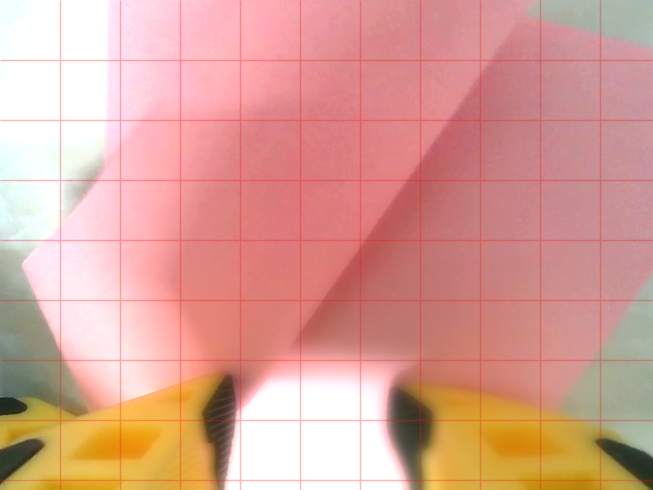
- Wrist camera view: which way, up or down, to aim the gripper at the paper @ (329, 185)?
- Up
